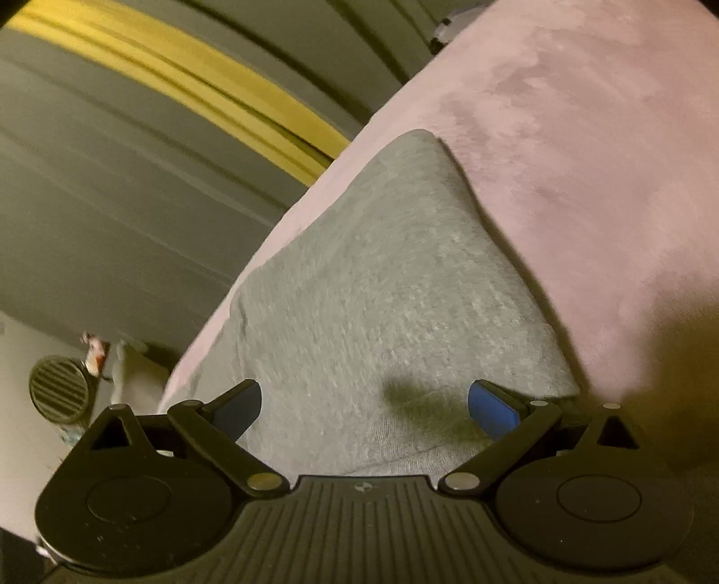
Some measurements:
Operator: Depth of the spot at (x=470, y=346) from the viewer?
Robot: approximately 15.2 cm
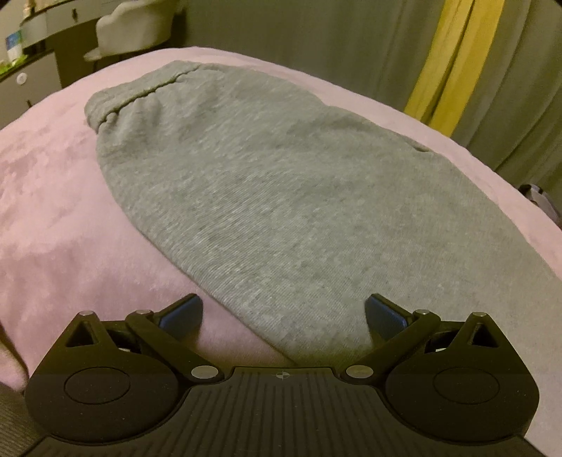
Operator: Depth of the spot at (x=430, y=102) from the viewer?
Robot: approximately 88.3 cm
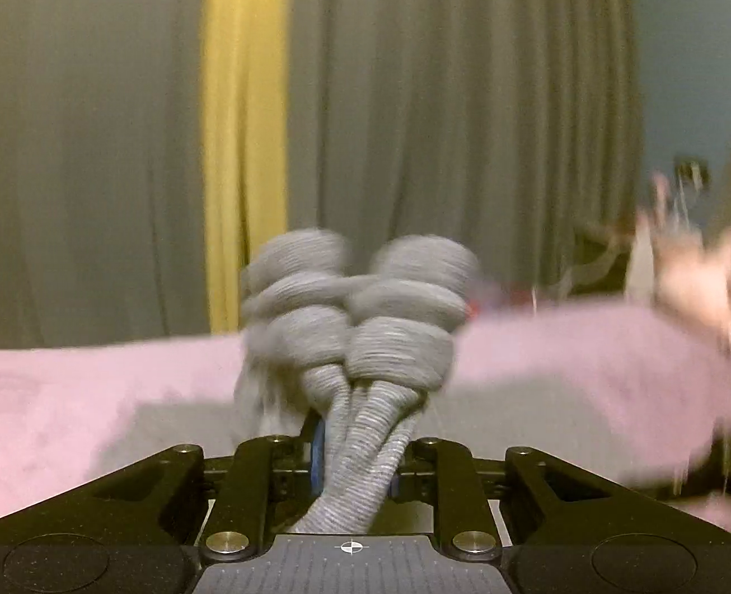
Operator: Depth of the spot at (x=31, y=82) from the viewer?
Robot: approximately 79.0 cm
